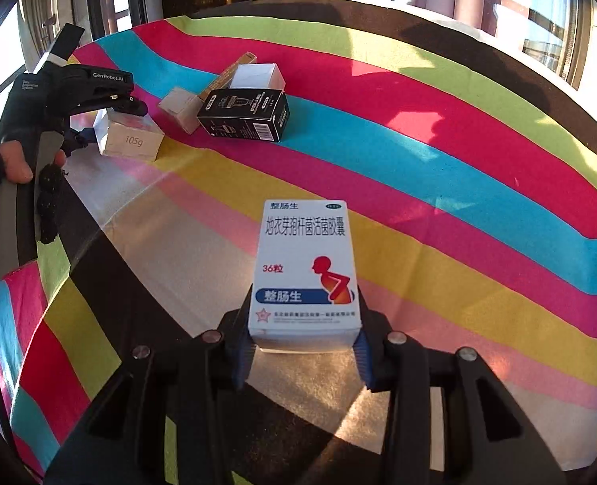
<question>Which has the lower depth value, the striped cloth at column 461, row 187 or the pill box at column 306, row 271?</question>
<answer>the pill box</answer>
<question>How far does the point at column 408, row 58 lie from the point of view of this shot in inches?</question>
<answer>roughly 7.1 inches</answer>
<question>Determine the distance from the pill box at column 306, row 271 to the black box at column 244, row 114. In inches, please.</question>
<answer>roughly 6.7 inches</answer>
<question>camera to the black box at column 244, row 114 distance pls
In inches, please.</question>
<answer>roughly 7.7 inches</answer>
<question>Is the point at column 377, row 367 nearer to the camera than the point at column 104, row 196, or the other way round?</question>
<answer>the point at column 377, row 367</answer>
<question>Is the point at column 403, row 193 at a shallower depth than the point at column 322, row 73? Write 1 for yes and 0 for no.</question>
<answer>1</answer>
